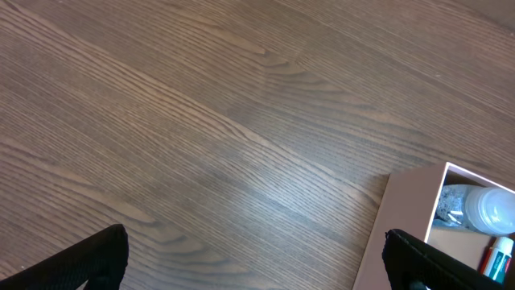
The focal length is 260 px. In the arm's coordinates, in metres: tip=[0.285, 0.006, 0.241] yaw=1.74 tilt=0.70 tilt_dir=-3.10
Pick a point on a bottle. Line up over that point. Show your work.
Bottle: at (475, 208)
Going straight down, the gripper lands at: (237, 217)
Error right in the picture ≈ 0.217 m
Error up in the picture ≈ 0.014 m
Picture right, in the arm's axes = (cos(yaw), sin(yaw)) = (cos(1.74), sin(1.74)) = (-0.168, 0.986)
Picture up, in the arm's axes = (-sin(yaw), cos(yaw)) = (-0.986, -0.168)
Move = error right × picture right + error up × picture up = 0.217 × (-0.168, 0.986) + 0.014 × (-0.986, -0.168) = (-0.050, 0.212) m
Goal = tip + move = (0.285, 0.006) + (-0.050, 0.212) = (0.235, 0.218) m
Length of the move = √((-0.050)² + 0.212²) = 0.218 m
Lined up before moving (within 0.02 m)? 0.218 ≥ 0.02, so no
